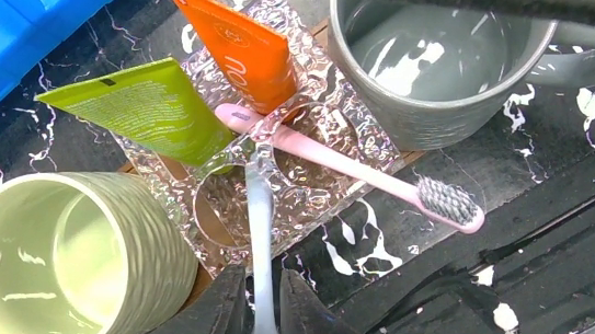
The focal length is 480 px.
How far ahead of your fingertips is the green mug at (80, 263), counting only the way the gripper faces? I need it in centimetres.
9.3cm along the approach axis.
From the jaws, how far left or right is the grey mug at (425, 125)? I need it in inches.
Something like 2.9in right.
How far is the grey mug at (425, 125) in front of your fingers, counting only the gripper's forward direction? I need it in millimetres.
86mm in the pointing direction.
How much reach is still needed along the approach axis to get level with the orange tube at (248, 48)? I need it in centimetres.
6.2cm or so.
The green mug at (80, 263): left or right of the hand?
Left, that's it.
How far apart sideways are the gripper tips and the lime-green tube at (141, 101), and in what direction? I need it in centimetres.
It's 4.1cm left.
